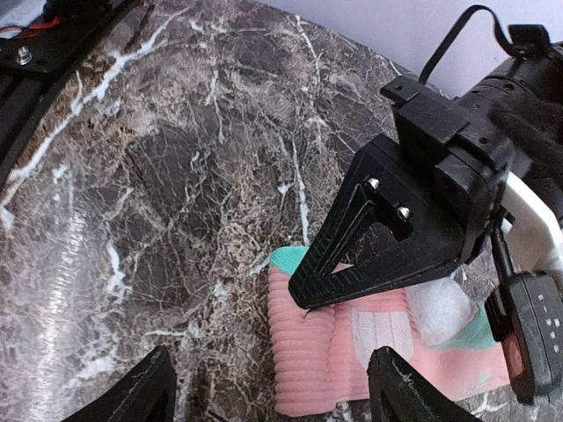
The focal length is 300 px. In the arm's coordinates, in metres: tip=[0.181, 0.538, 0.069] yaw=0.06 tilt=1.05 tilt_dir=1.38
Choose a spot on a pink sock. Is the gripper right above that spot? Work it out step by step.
Pink sock: at (325, 345)
Going straight down, the gripper lands at: (232, 367)
Gap right in the image ≈ 0.041 m
Gap up in the image ≈ 0.011 m
Image right, in the arm's axes = (cos(yaw), sin(yaw)) = (cos(0.06), sin(0.06)) = (0.998, 0.060)
Image up, in the arm's axes = (-sin(yaw), cos(yaw)) = (-0.060, 0.998)
Move = gap right × image right + gap up × image up = 0.041 × (0.998, 0.060) + 0.011 × (-0.060, 0.998) = (0.040, 0.013) m
Target = tip + move = (0.181, 0.538) + (0.040, 0.013) = (0.221, 0.551) m
Distance to move = √(0.040² + 0.013²) = 0.042 m
Lined up (within 0.02 m)? 0.042 ≥ 0.02, so no
